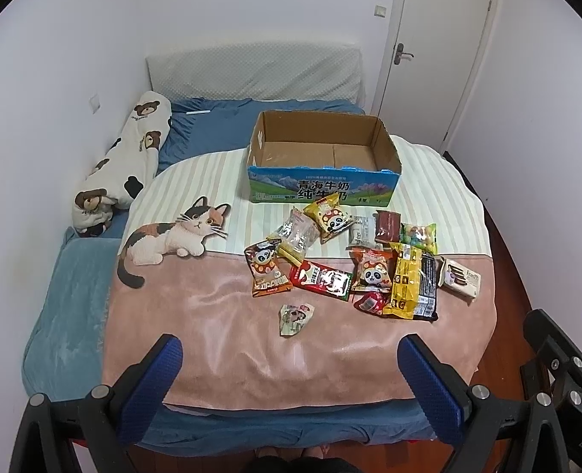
**Question:** Can you tell how far the spot at (94, 176) is from the camera?
**Answer:** It's about 85.1 centimeters away.

**Question:** Can you tell how far the spot at (344, 71) is from the camera?
**Answer:** It's about 153.3 centimeters away.

**Question:** Can you tell how far the spot at (367, 123) is from the camera?
**Answer:** It's about 58.2 centimeters away.

**Question:** Can you tell how far the spot at (474, 163) is from the camera?
**Answer:** It's about 193.0 centimeters away.

**Question:** Can you tell how far the spot at (307, 217) is from the camera?
**Answer:** It's about 50.2 centimeters away.

